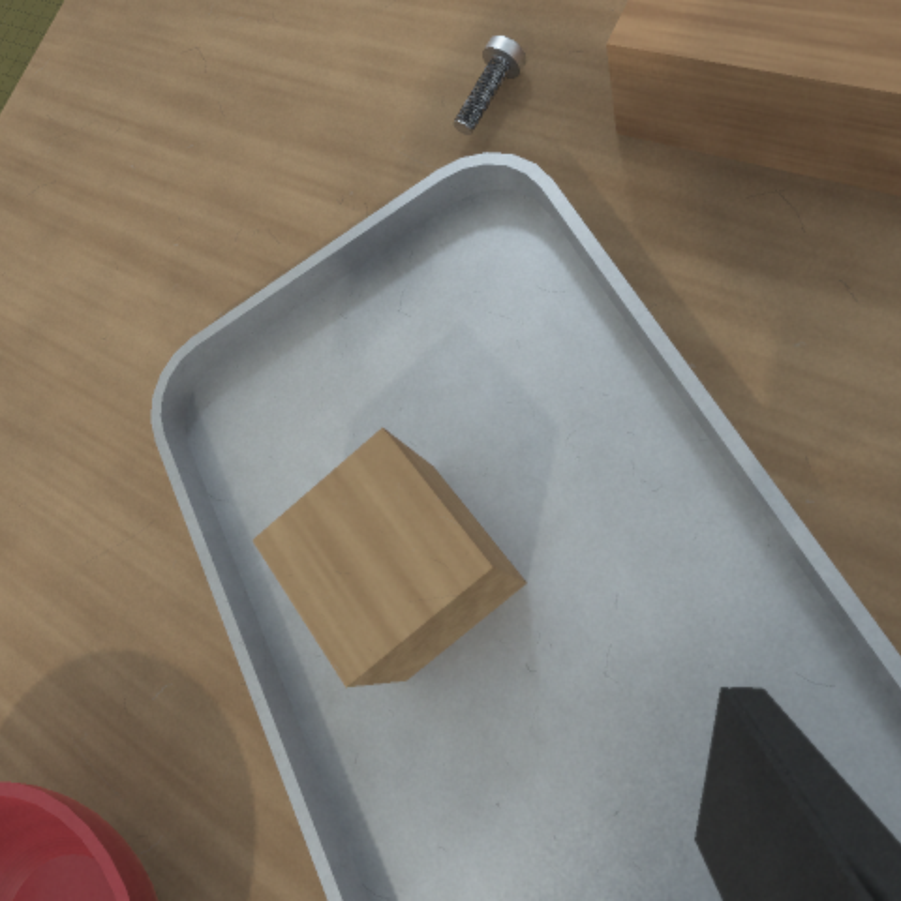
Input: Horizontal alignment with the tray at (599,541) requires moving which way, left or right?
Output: right
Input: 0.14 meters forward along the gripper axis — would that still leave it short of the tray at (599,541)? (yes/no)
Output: No
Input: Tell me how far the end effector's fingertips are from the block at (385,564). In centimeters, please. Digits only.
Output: 5.3
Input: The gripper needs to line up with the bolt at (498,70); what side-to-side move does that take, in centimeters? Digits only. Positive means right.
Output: 3.3
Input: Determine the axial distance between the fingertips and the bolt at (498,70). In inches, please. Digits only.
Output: 5.5
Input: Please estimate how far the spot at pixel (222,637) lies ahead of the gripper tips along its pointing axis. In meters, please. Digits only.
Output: 0.093
